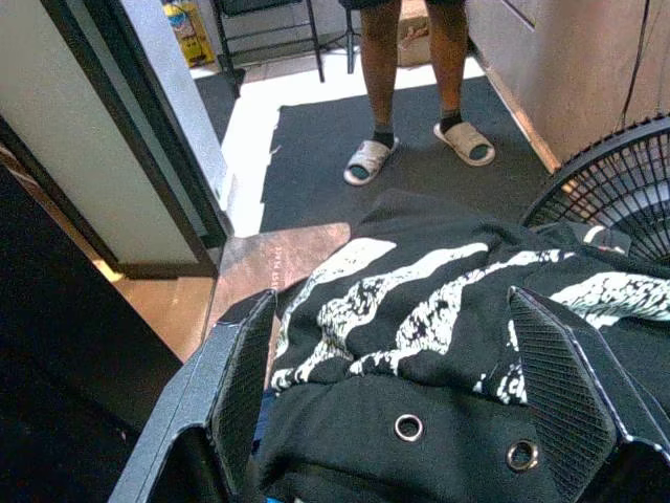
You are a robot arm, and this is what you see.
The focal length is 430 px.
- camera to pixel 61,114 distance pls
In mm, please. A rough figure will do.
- Approximately 824 mm.
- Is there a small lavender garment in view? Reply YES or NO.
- NO.
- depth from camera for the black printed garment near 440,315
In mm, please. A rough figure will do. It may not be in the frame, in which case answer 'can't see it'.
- Approximately 207 mm.
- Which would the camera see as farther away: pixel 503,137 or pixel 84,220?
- Pixel 503,137.
